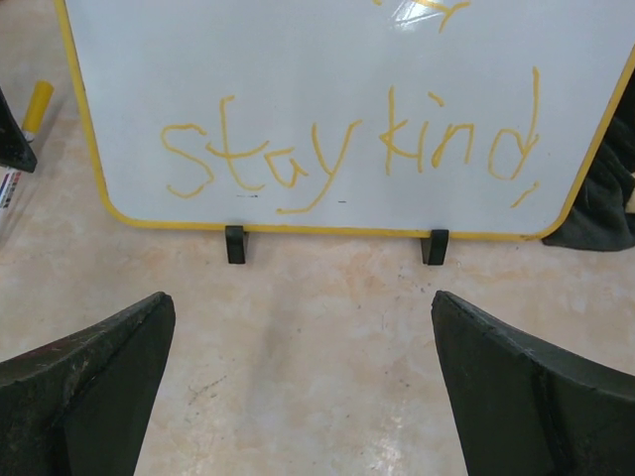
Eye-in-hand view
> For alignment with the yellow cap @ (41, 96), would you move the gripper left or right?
left
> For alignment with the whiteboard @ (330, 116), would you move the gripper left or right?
right
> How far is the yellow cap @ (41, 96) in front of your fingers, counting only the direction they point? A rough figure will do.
0.23m
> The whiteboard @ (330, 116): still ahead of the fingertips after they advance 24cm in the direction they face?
no
